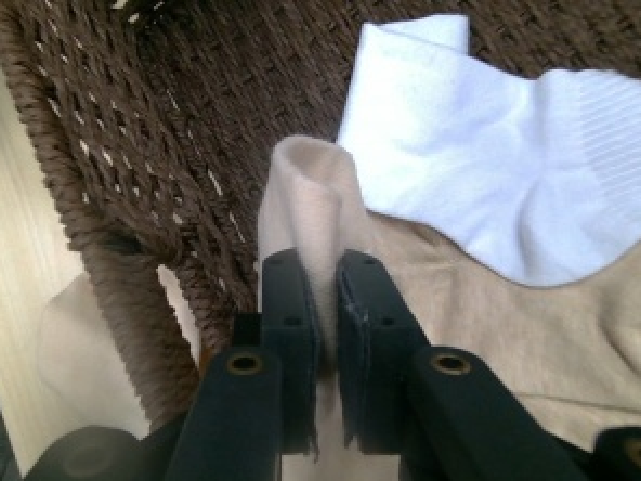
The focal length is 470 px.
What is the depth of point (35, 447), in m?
0.253
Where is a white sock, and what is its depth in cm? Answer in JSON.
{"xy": [548, 167], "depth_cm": 18.5}
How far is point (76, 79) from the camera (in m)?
0.164
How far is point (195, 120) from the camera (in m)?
0.244
